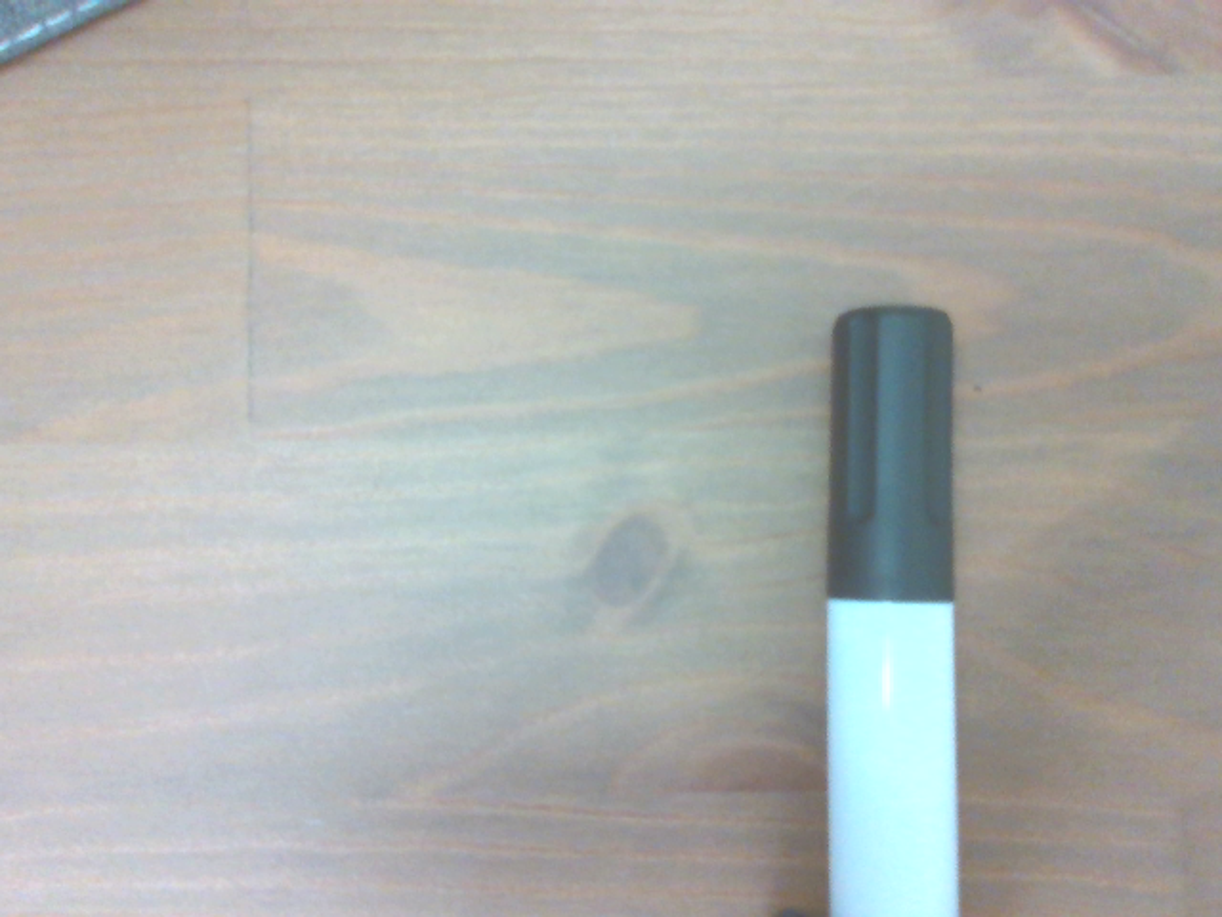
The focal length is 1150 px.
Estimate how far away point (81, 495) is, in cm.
15.0
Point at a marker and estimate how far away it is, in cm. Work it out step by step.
Position in the image: (892, 797)
Edges: (830, 612), (952, 610)
Span in pixels = sqrt((952 - 830)^2 + (612 - 610)^2) = 122 px
True span: about 1.4 cm
Depth = focal length * true span / span in pixels = 1150 * 1.4 / 122 = 13.2 cm
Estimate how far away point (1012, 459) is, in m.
0.149
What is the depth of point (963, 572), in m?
0.148
